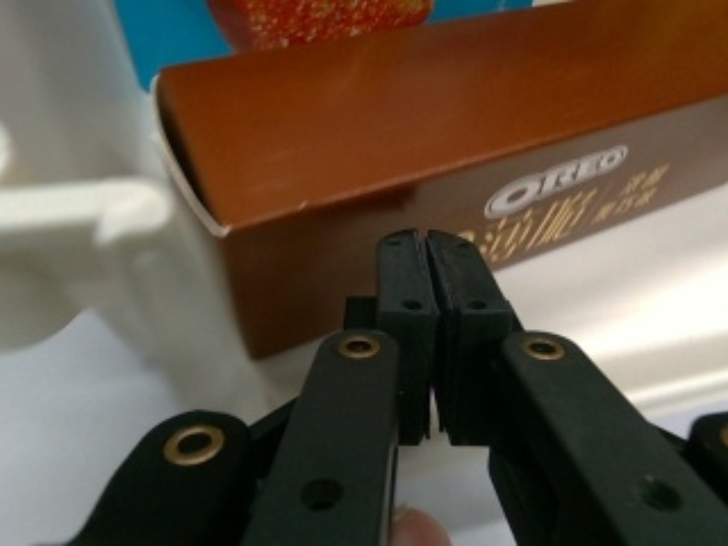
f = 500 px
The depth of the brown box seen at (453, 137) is 9 centimeters.
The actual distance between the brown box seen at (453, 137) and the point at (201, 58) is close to 11 centimeters.
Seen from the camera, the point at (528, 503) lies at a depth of 7 centimeters.
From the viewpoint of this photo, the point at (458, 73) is 10 centimeters away.
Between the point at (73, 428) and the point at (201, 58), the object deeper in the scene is the point at (201, 58).
